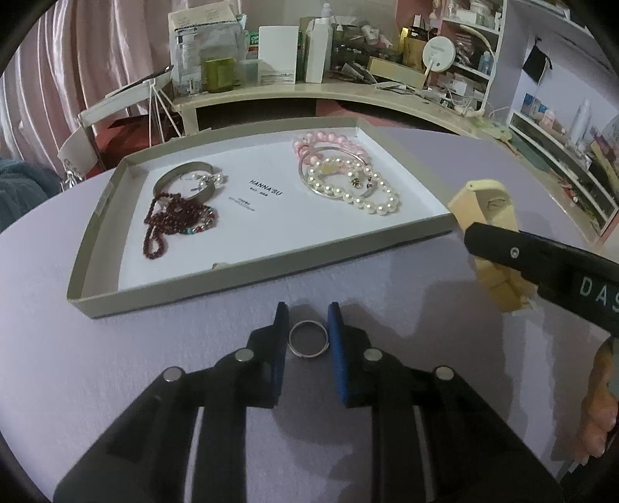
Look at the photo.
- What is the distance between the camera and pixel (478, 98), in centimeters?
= 55.2
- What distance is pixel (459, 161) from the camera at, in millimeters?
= 278
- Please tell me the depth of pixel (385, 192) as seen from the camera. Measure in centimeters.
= 19.9
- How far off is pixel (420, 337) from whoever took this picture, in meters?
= 0.122
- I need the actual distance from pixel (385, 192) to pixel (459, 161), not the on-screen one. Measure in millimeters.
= 189
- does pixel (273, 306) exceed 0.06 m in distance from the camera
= yes
